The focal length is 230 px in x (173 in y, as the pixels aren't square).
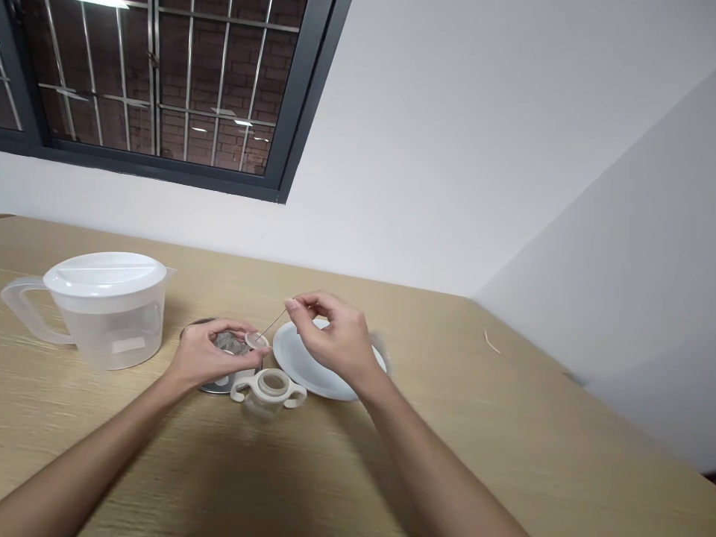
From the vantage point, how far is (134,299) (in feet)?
0.718

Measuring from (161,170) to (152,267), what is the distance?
0.646 meters

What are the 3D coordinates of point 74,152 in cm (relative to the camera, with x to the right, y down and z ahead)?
(-88.3, -51.1, 47.8)

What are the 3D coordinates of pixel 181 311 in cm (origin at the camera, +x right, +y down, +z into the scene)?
(-39.3, 13.4, 43.5)

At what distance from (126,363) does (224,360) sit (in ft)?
0.751

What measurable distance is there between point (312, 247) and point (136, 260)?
32.69 inches

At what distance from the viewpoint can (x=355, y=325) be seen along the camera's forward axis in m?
0.244

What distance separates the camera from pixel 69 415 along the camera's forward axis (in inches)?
7.30

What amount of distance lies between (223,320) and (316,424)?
0.248m

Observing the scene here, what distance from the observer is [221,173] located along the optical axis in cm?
64.4

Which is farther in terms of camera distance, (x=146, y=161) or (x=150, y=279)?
(x=146, y=161)

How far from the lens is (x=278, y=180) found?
72.4 cm

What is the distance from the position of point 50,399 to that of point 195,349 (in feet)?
0.810

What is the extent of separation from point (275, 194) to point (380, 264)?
25.58 inches

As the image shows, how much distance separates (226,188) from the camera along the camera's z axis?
0.663 m

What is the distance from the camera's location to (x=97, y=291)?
0.622 feet

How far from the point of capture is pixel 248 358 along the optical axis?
0.239 metres

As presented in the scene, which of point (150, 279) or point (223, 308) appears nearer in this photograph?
point (150, 279)

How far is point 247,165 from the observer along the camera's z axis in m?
1.463

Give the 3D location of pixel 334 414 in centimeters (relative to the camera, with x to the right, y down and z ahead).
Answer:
(-3.5, 29.3, 36.5)
